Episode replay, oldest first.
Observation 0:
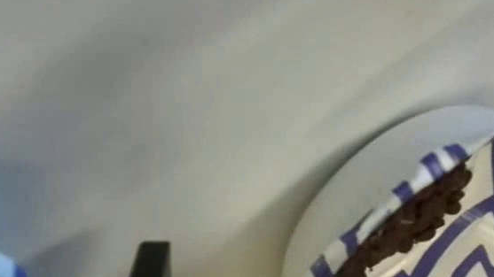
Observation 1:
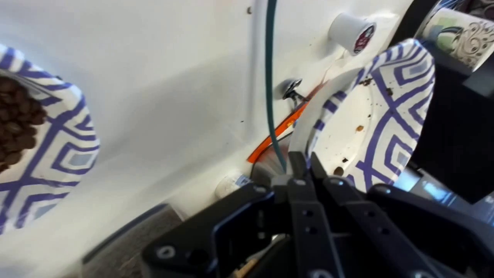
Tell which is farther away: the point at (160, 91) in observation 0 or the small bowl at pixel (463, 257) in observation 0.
The small bowl at pixel (463, 257) in observation 0
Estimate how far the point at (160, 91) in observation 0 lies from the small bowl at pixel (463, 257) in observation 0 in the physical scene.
7.4 in
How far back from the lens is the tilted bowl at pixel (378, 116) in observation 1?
8.5 in
